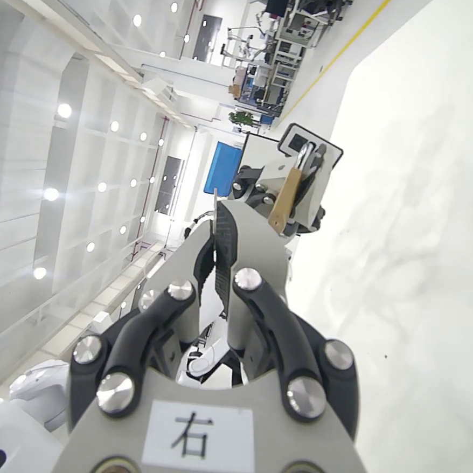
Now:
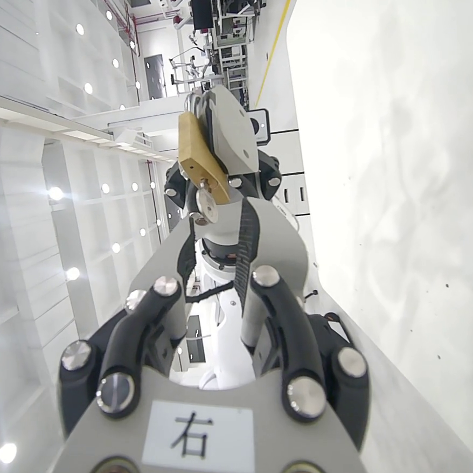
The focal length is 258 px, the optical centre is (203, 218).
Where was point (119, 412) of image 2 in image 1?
on the gripper
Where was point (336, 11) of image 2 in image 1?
[402, 82]
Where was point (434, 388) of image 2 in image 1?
hidden
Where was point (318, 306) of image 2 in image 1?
hidden
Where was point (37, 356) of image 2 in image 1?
out of view
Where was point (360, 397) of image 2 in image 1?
on the gripper
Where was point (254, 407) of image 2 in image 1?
on the gripper
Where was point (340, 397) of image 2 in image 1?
on the gripper
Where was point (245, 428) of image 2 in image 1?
on the gripper
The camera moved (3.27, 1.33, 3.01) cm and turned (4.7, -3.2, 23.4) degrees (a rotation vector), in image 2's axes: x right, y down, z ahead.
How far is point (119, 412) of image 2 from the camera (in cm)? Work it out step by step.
Same point in image 1: it moves with the camera, so can't triangulate
Depth ≈ 6.3 cm
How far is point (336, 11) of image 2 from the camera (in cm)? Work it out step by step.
Same point in image 1: (402, 82)
Lens distortion: too large to triangulate
Depth ≈ 34.8 cm
